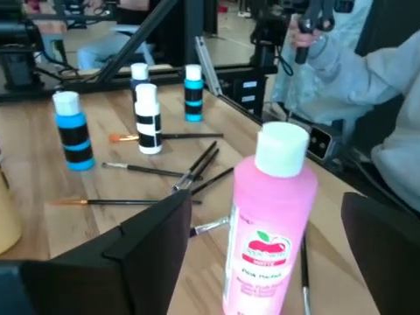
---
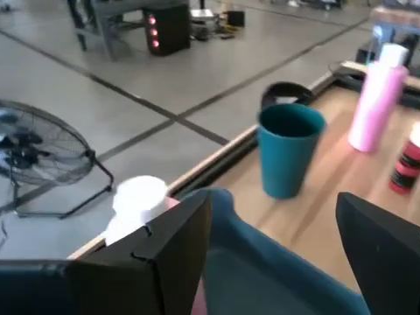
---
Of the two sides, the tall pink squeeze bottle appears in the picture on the right.
